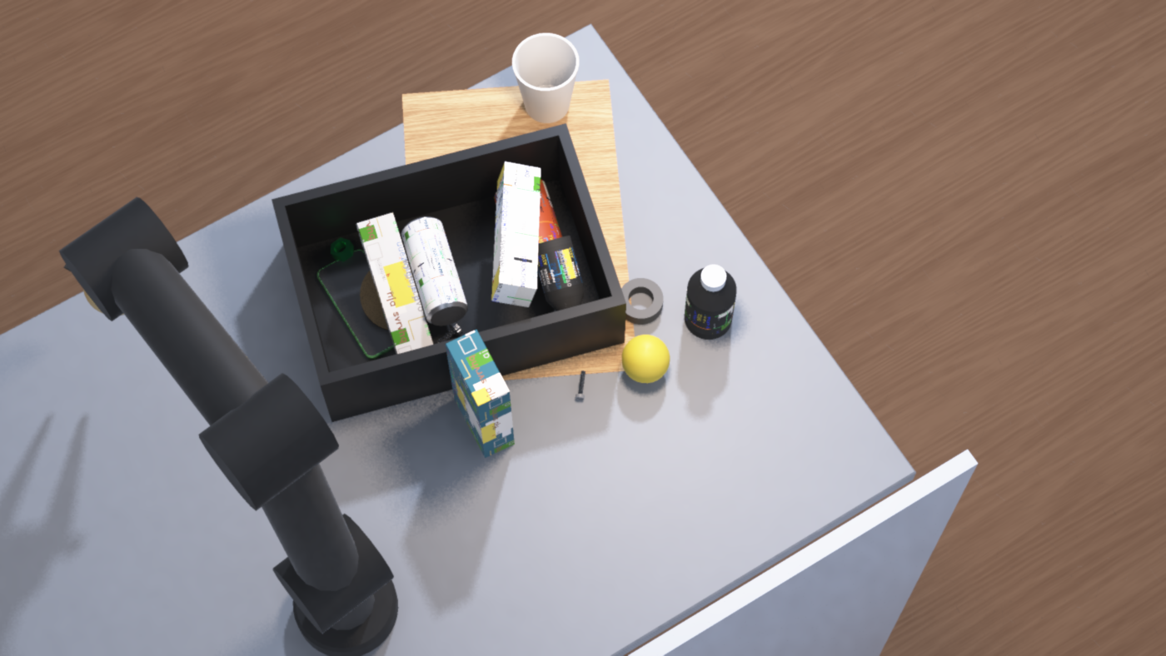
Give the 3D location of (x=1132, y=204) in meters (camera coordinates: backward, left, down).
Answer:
(-3.654, -0.996, -0.224)

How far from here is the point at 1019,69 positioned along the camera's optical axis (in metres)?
3.770

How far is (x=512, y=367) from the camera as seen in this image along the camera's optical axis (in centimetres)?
251.2

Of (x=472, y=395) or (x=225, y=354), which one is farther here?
(x=472, y=395)

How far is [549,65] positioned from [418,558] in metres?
0.682

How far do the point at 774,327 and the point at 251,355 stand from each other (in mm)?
661

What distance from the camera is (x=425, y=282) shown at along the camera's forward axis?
98.07 inches

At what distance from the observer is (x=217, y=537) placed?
244.2 centimetres

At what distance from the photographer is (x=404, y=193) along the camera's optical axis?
255.0 cm

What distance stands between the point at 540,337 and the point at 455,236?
228 millimetres

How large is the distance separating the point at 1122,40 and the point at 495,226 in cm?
176.9

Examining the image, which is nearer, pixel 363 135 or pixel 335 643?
pixel 335 643

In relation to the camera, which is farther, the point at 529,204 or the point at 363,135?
the point at 363,135

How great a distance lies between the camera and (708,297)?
2459 mm

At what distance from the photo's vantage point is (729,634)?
2320 millimetres

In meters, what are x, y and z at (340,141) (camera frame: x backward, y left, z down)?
(-3.711, 0.447, -0.343)

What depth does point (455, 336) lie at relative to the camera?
254.6 cm
